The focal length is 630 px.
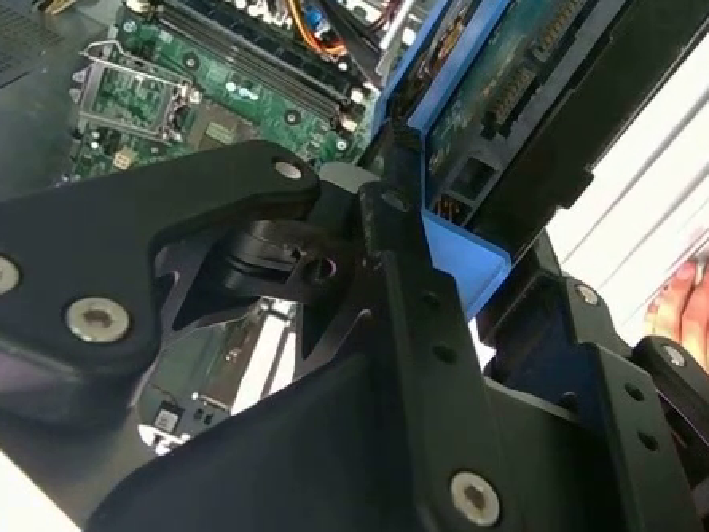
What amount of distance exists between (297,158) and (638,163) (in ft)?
1.28

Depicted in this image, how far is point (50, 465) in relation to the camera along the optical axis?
0.229 ft

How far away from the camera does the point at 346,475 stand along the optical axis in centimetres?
7.3

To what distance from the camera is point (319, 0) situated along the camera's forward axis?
1.113 feet

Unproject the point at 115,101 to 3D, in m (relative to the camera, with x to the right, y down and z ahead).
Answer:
(-0.167, -0.116, 0.450)

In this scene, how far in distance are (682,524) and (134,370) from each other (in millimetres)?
66

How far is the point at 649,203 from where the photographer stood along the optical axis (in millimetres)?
459

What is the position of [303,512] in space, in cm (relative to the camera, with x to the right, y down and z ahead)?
(-0.5, 2.5, 6.7)

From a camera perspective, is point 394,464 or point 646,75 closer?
point 394,464

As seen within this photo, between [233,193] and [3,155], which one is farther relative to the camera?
[3,155]

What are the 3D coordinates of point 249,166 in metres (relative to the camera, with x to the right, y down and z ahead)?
(-0.018, -0.017, 0.109)

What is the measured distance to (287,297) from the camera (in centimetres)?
11.9

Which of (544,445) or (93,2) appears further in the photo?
(93,2)

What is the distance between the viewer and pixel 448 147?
0.14m

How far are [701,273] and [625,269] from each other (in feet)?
0.19

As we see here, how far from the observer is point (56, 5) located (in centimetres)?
40.2

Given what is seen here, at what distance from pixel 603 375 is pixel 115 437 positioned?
6.8cm

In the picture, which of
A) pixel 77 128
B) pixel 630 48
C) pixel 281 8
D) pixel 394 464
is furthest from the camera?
pixel 77 128

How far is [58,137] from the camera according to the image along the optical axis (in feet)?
1.50

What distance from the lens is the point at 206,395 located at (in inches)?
17.75

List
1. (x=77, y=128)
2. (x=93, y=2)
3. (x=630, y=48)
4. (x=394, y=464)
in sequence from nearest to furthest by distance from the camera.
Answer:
(x=394, y=464) → (x=630, y=48) → (x=93, y=2) → (x=77, y=128)

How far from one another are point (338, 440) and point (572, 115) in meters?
0.07
